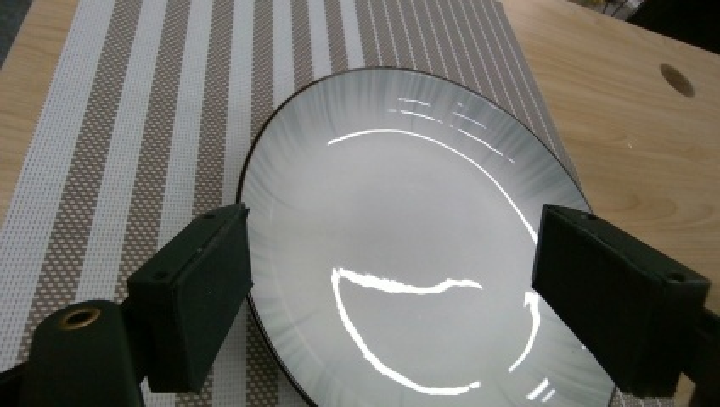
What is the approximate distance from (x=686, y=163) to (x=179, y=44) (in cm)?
40.6

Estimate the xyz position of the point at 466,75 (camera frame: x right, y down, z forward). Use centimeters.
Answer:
(7.5, -9.2, 26.2)

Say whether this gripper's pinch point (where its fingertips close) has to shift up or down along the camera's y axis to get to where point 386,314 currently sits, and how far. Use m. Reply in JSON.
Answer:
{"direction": "down", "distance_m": 0.041}

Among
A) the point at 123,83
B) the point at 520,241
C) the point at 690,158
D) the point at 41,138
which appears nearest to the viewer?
the point at 41,138

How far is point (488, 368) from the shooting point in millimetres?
162

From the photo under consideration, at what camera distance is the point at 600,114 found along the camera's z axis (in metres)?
0.307

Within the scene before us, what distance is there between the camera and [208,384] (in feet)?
0.414

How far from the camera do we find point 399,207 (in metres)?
0.188

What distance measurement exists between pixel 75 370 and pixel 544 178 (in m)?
0.209

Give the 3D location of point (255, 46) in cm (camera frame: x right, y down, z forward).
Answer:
(-5.8, -8.7, 20.2)

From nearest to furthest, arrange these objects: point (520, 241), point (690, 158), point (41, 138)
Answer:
1. point (41, 138)
2. point (520, 241)
3. point (690, 158)

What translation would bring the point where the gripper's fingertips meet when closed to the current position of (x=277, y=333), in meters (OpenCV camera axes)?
(-0.036, 0.034, 0.004)

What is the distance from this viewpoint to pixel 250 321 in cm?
14.0

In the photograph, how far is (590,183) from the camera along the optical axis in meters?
0.258

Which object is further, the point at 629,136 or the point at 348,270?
the point at 629,136

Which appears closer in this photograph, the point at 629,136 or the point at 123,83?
the point at 123,83

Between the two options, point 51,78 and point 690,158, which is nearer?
point 51,78

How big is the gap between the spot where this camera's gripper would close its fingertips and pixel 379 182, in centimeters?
7.8

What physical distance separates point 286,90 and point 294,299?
0.364 ft

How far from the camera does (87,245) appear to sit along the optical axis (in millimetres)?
132

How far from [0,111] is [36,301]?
0.260 feet

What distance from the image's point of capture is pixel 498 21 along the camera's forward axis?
0.318 meters

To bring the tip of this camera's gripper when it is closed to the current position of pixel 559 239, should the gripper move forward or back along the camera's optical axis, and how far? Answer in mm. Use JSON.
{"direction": "back", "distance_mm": 24}

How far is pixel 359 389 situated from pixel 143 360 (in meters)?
0.090

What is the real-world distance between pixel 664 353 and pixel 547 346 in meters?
0.115

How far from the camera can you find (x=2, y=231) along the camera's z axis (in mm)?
125

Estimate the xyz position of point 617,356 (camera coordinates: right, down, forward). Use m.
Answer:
(0.051, 0.030, 0.073)
